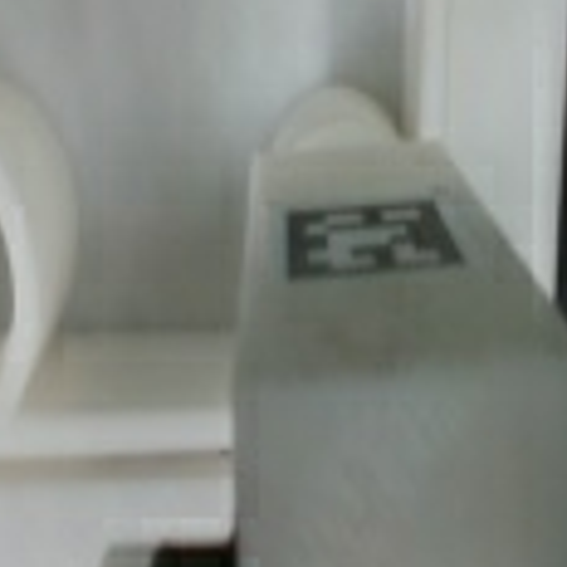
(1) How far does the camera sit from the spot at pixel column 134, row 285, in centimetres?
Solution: Close to 16.3 centimetres.
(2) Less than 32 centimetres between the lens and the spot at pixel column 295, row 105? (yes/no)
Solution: Yes
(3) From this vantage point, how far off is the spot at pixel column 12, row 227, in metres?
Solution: Roughly 0.134 metres from the viewpoint.
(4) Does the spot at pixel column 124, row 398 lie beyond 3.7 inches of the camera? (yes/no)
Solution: Yes
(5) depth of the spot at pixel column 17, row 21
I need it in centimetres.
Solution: The spot at pixel column 17, row 21 sits about 15.4 centimetres away.
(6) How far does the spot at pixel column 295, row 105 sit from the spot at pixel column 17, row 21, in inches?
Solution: Approximately 2.2 inches.
